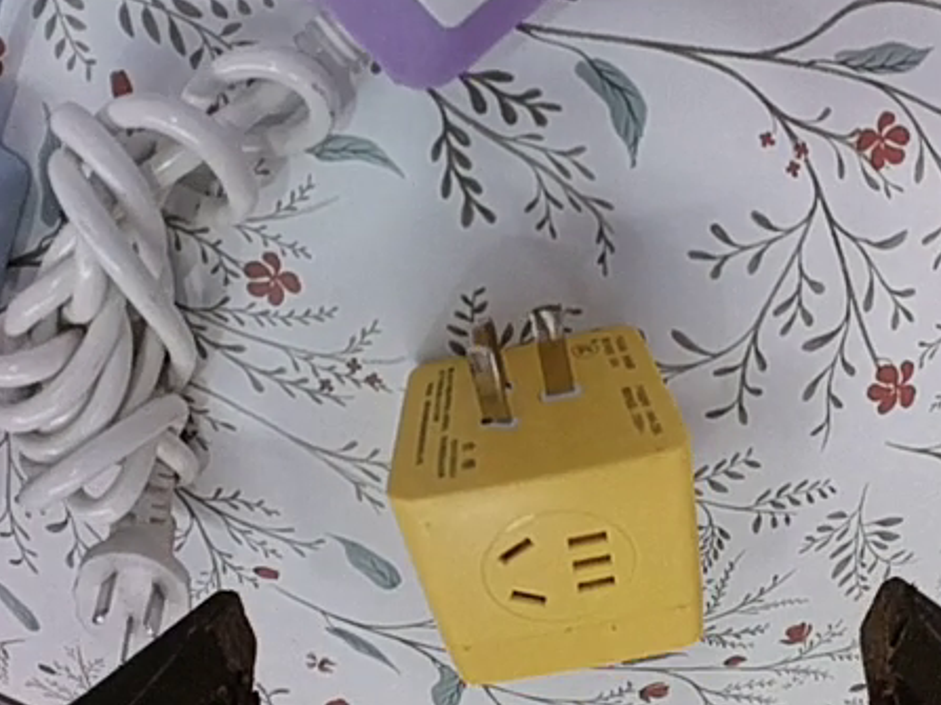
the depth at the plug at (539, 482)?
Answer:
128 millimetres
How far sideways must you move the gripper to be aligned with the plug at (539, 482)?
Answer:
Left 3 millimetres
